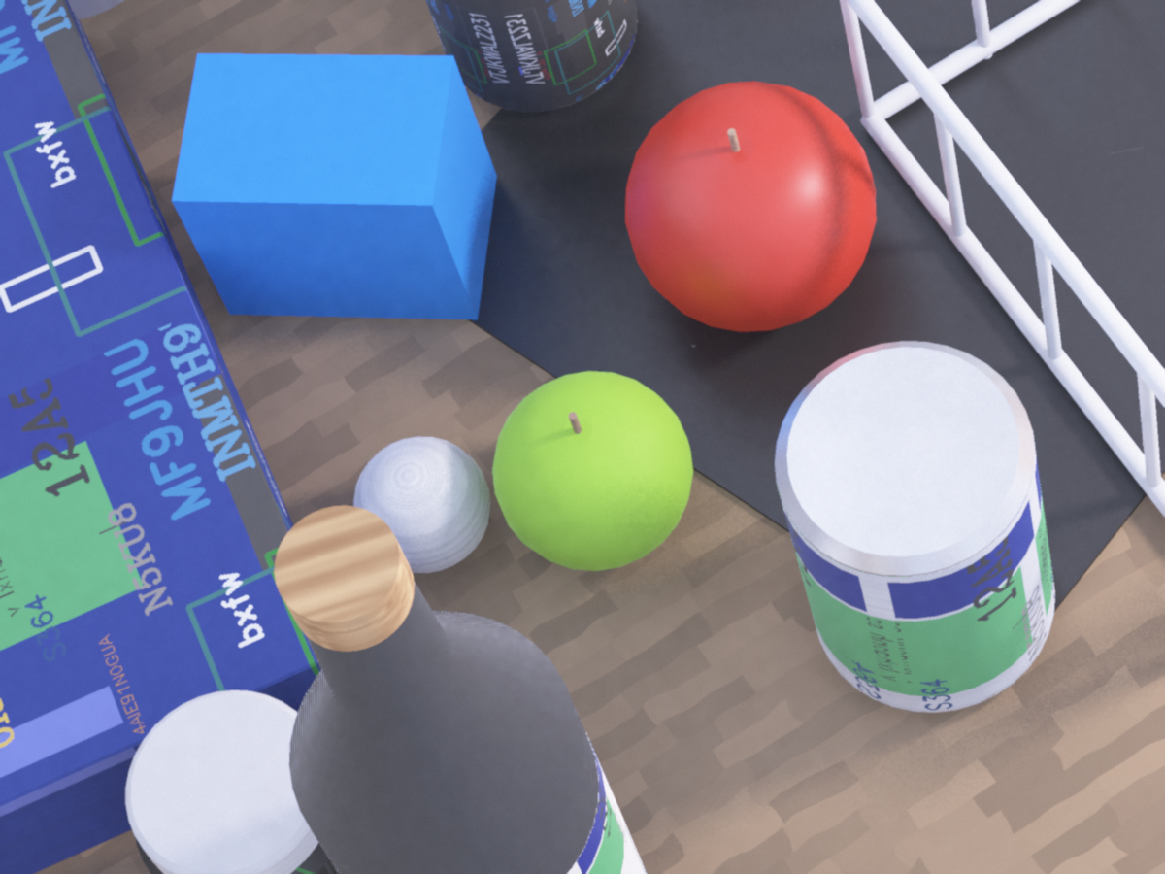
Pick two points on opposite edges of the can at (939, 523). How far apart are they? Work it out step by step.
Real span ≈ 7.3 cm
Edges: (793, 545), (1043, 509)
Apparent span = sqrt((1043 - 793)^2 + (545 - 509)^2) = 253 px
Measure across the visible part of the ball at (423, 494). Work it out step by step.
Real span ≈ 4.2 cm
Edges: (383, 449), (472, 549)
Apparent span = sqrt((472 - 383)^2 + (549 - 449)^2) = 134 px
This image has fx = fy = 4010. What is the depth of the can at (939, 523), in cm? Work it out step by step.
Depth = focal length * real span / apparent span = 4010 * 7.3 / 253 = 115.7 cm
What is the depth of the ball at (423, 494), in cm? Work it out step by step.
Depth = focal length * real span / apparent span = 4010 * 4.2 / 134 = 125.7 cm
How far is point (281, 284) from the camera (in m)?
1.297
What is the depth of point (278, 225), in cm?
126.1
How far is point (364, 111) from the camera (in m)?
1.257
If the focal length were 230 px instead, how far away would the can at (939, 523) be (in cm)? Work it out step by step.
Depth = focal length * real span / apparent span = 230 * 7.3 / 253 = 6.6 cm
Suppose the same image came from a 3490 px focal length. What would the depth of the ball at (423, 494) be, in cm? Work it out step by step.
Depth = focal length * real span / apparent span = 3490 * 4.2 / 134 = 109.4 cm
